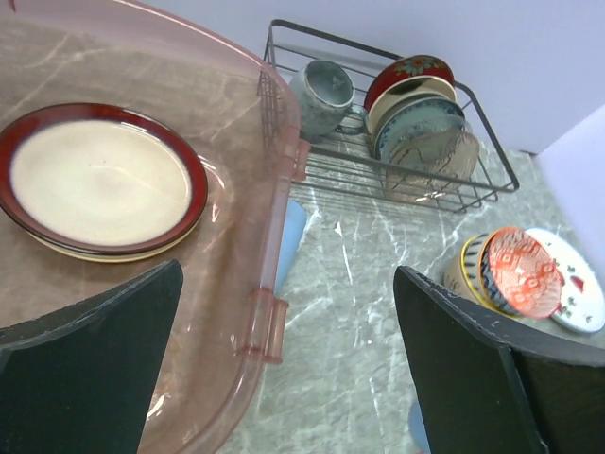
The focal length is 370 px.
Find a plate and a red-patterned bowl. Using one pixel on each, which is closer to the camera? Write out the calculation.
Plate: at (99, 180), depth ≈ 38.5 cm
Red-patterned bowl: at (419, 65), depth ≈ 58.2 cm
Comparison: 38.5 < 58.2
Answer: plate
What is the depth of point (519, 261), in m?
0.52
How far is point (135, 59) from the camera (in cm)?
42.7
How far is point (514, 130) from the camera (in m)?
0.84
